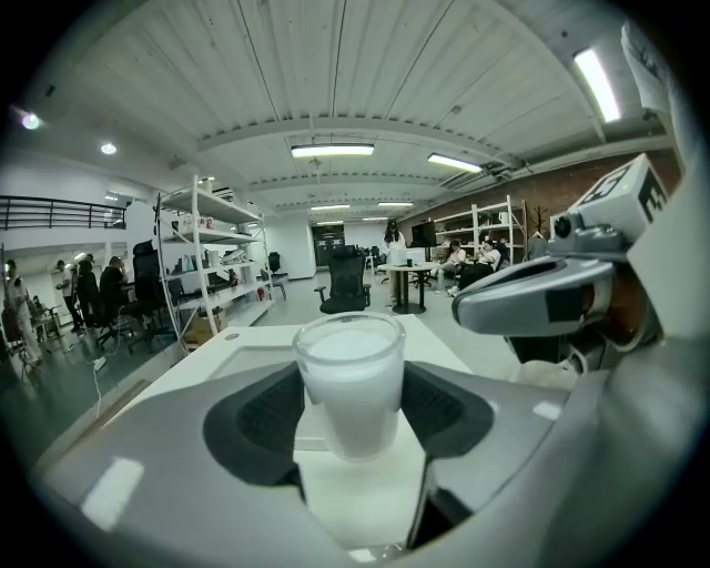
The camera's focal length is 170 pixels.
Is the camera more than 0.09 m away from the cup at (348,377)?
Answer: Nope.
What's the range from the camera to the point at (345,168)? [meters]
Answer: Roughly 3.01 m.
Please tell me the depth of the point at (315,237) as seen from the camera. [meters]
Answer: Roughly 5.11 m.
